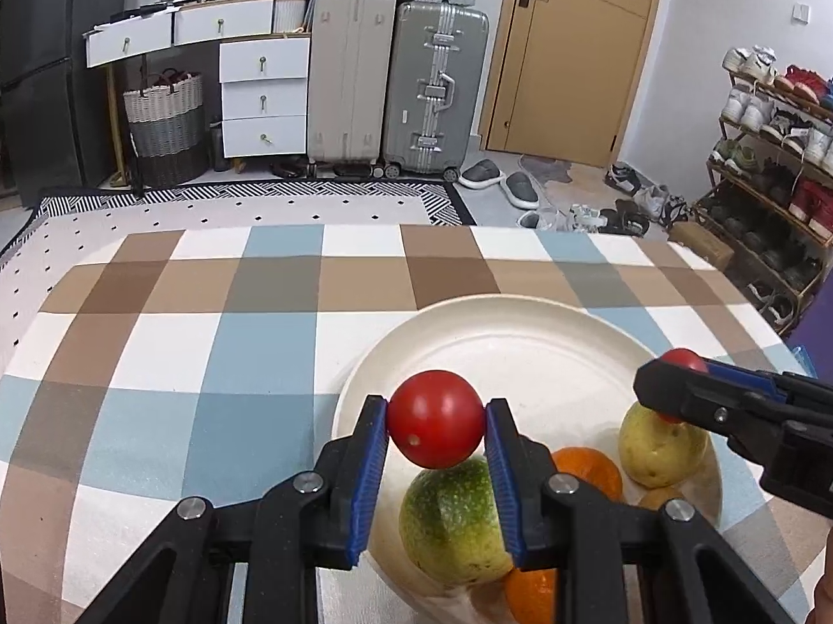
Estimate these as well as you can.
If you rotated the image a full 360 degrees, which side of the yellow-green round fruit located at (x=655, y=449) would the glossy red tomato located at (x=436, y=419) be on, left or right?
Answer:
Left
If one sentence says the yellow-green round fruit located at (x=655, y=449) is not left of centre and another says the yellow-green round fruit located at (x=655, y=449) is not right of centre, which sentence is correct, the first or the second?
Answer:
The first
